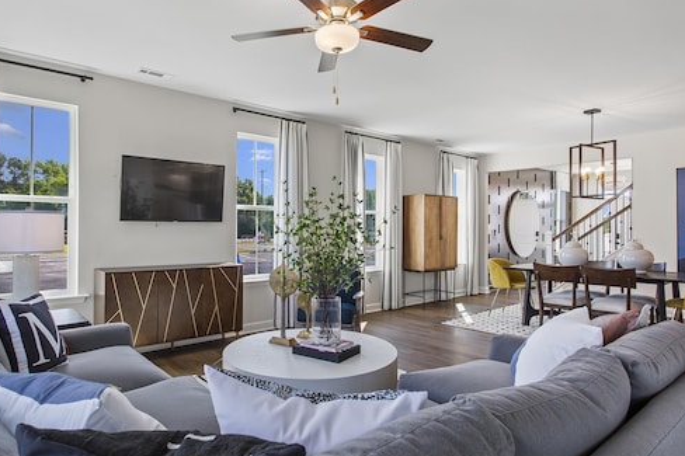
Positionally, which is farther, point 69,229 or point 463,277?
point 463,277

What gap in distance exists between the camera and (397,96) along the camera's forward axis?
490 centimetres

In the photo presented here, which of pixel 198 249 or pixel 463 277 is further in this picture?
pixel 463 277

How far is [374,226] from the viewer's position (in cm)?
695

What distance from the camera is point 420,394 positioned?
1023mm

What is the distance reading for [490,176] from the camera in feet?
30.4

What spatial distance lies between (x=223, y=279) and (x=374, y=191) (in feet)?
10.1

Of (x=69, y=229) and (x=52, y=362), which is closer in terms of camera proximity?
(x=52, y=362)

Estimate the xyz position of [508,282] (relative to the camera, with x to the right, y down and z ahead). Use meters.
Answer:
(2.17, 0.72, 6.23)

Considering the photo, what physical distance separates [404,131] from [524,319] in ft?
9.74

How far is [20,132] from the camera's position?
3.79 meters

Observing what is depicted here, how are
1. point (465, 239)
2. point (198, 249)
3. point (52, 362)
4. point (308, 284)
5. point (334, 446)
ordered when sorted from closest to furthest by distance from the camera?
point (334, 446) → point (52, 362) → point (308, 284) → point (198, 249) → point (465, 239)

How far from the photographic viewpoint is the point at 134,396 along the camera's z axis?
2000mm

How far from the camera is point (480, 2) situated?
2856 millimetres

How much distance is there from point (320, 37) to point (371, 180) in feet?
14.9

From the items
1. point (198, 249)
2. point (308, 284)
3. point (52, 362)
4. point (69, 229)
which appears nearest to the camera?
point (52, 362)

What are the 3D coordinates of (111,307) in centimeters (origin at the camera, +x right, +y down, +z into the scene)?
(-201, 69, 394)

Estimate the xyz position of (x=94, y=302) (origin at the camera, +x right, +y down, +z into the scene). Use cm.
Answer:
(-226, 68, 413)

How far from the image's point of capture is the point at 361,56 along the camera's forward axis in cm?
378

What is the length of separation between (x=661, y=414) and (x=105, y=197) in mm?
4306

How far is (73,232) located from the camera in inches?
159

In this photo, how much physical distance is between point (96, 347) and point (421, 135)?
545 cm

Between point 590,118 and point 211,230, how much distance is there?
4.69 meters
